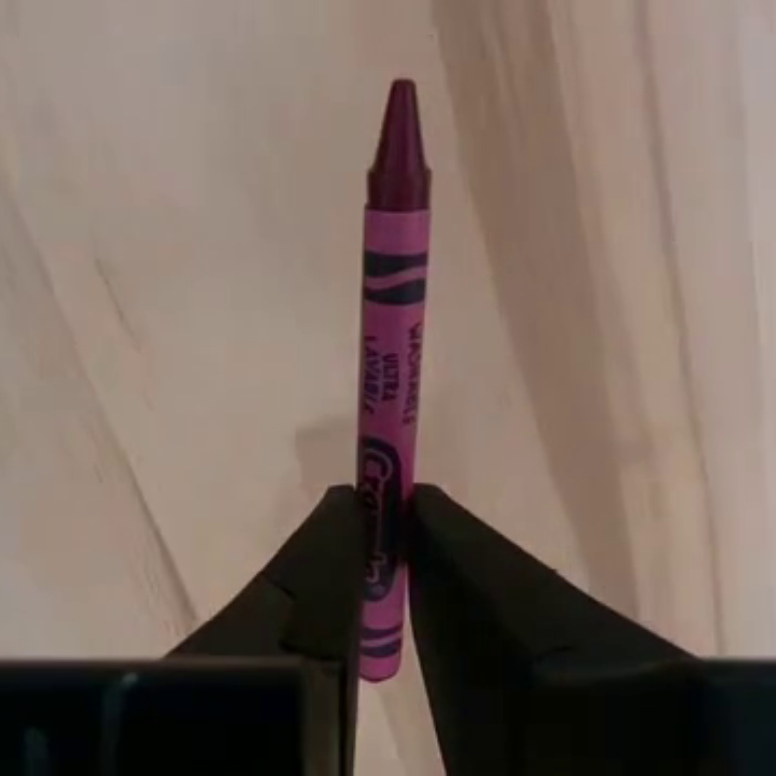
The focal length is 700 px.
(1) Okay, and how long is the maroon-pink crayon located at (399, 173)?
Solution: 8.8cm
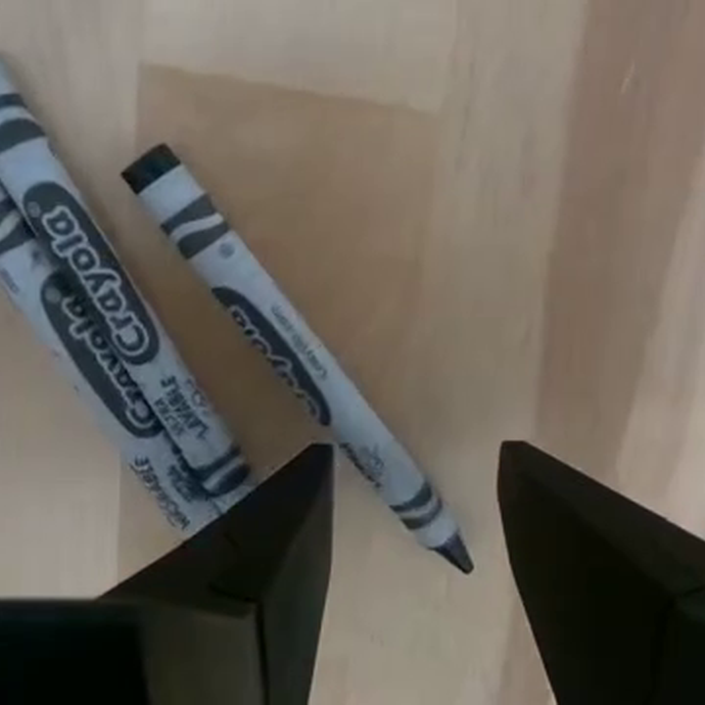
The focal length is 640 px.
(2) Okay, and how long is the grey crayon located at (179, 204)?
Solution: 9.2cm
